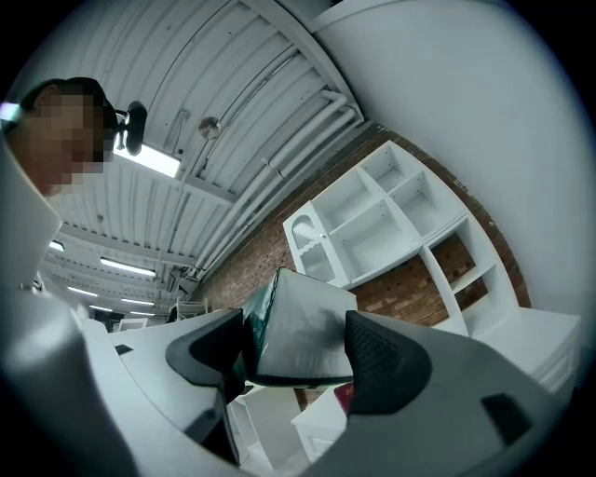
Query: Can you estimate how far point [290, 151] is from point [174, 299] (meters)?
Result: 4.720 meters
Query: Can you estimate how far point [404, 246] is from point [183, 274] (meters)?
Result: 4.018 meters
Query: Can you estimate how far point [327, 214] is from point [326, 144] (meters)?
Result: 0.850 meters
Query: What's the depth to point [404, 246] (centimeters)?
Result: 80.3 centimeters
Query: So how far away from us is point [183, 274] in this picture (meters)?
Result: 2.766 meters
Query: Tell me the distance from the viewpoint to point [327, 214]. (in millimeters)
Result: 1231 millimeters
